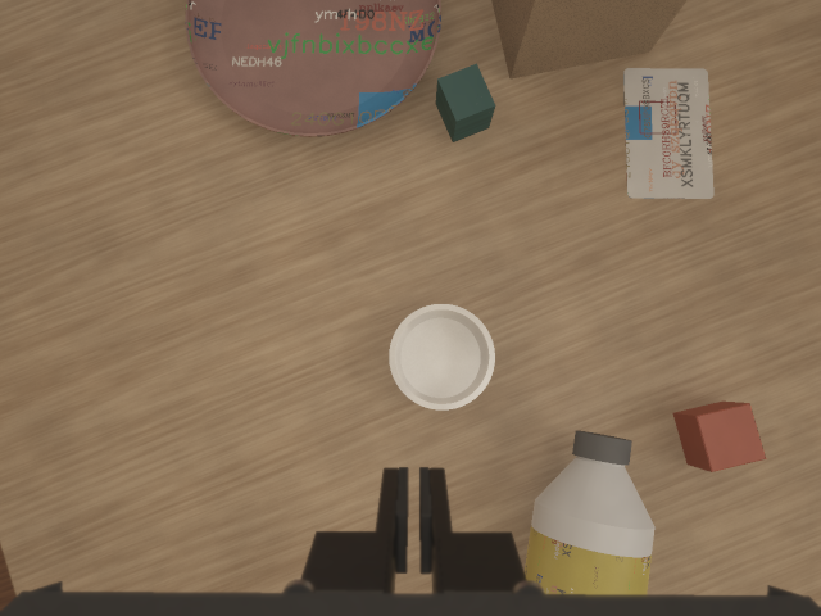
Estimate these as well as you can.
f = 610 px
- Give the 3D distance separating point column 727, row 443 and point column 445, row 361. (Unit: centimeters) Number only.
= 16.2
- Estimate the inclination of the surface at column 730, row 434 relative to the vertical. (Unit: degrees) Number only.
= 90
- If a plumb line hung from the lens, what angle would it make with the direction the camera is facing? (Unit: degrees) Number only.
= 7
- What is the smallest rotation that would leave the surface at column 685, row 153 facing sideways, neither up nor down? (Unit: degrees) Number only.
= 90
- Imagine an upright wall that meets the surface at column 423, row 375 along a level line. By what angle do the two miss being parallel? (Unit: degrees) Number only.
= 90
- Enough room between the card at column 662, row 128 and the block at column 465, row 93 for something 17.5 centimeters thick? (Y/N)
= N
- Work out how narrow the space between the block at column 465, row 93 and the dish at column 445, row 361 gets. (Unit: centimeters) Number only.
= 10.6
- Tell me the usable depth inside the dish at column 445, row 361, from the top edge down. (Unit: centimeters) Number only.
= 1.8
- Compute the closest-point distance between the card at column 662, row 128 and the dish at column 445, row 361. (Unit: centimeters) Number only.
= 12.7
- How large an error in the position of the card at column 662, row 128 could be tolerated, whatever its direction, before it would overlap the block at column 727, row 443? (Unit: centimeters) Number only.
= 12.5
